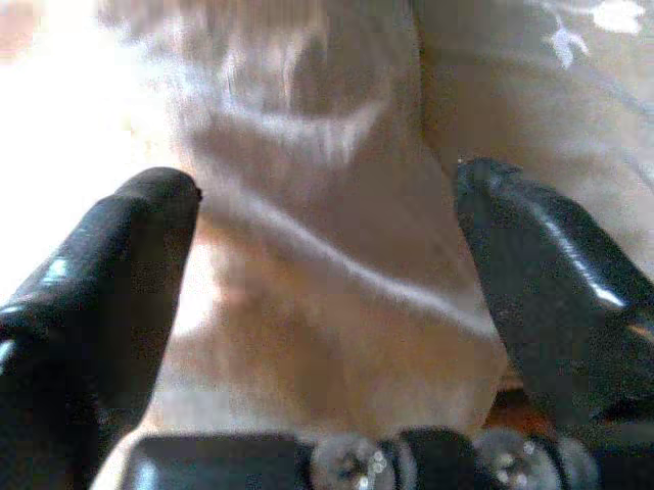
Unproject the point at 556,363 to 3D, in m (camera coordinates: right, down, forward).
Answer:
(0.037, 0.020, 0.066)

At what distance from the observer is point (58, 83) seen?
129mm

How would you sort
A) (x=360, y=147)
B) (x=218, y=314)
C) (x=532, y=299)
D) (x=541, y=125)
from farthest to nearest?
(x=541, y=125), (x=360, y=147), (x=218, y=314), (x=532, y=299)

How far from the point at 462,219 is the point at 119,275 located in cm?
7.5

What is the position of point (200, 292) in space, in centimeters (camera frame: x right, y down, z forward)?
(-3.4, 1.4, 10.6)

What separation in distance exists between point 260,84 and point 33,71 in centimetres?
7.8

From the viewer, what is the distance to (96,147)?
0.12 meters

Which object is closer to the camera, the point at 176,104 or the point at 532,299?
the point at 532,299

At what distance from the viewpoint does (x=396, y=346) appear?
0.417 feet

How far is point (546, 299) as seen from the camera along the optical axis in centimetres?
6.6

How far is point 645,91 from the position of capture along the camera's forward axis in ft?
0.67

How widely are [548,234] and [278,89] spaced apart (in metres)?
0.10

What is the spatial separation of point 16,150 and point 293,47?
9.9 cm

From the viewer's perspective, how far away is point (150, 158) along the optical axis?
0.11 m

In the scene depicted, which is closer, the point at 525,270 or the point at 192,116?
the point at 525,270

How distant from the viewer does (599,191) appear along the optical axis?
0.20 metres

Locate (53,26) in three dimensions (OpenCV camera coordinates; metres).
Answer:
(-0.093, -0.073, 0.136)

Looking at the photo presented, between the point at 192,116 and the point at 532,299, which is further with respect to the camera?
the point at 192,116

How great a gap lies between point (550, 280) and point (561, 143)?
0.18 meters

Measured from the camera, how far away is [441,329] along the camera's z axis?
13.8 cm

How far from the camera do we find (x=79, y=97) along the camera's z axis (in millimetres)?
125

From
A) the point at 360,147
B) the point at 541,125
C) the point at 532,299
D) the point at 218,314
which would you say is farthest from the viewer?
the point at 541,125

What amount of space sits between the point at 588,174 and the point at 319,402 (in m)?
0.18
